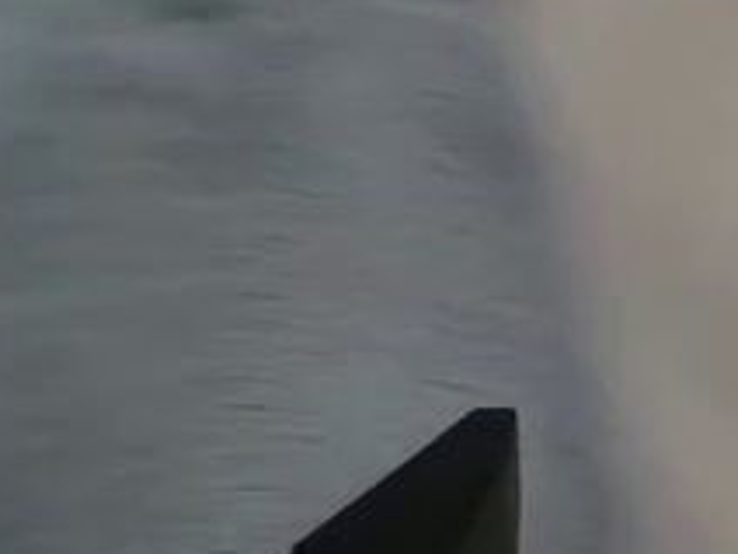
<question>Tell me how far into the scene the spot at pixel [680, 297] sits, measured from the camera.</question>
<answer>About 0.131 metres</answer>
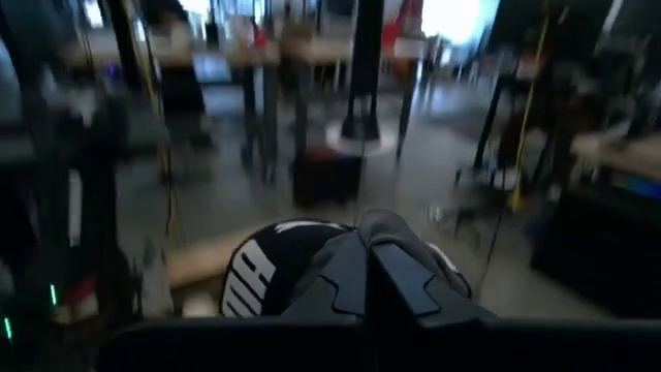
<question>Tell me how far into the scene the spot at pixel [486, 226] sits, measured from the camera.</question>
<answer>About 2.261 metres</answer>
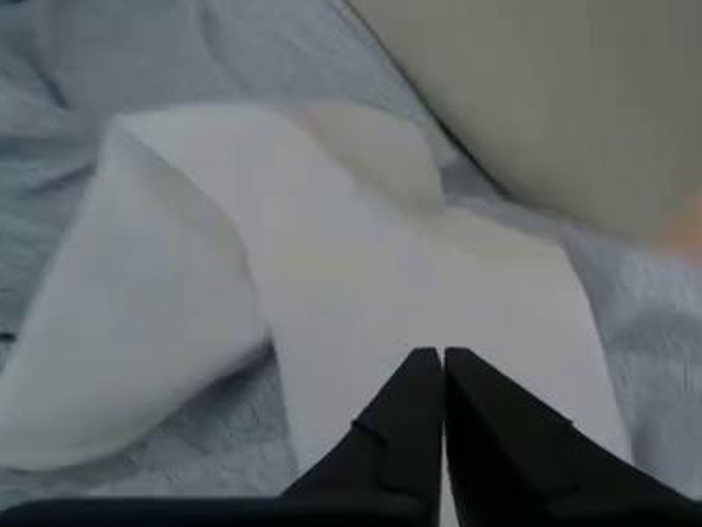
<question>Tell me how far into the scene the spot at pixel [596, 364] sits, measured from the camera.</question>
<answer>About 0.158 metres</answer>
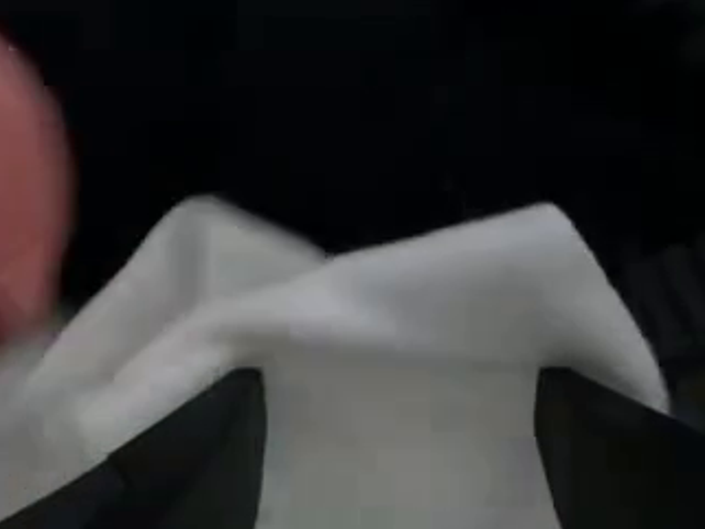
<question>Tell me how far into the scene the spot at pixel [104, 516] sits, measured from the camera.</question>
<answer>About 0.061 metres</answer>
